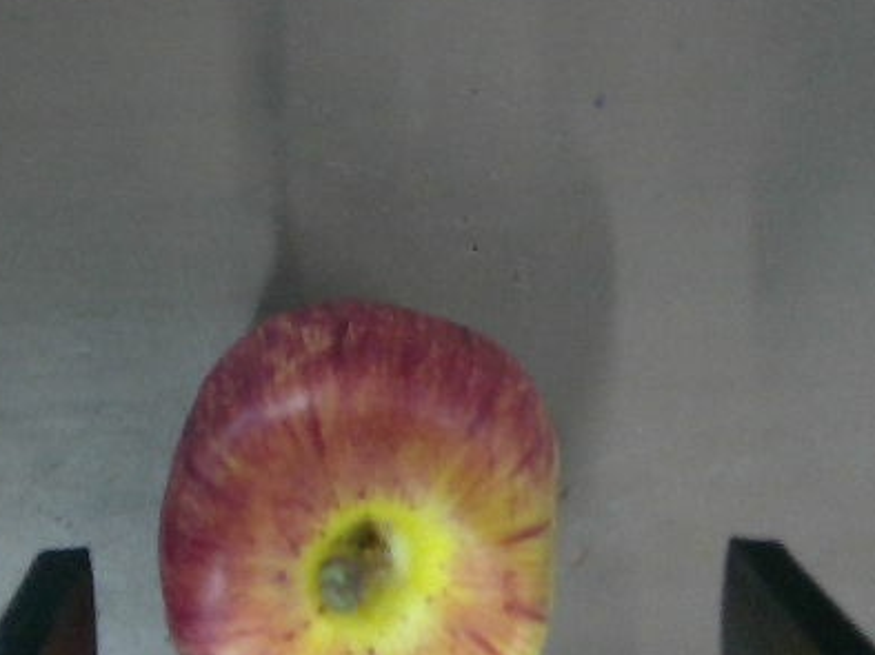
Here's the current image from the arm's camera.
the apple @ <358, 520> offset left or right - Left 0.3 in
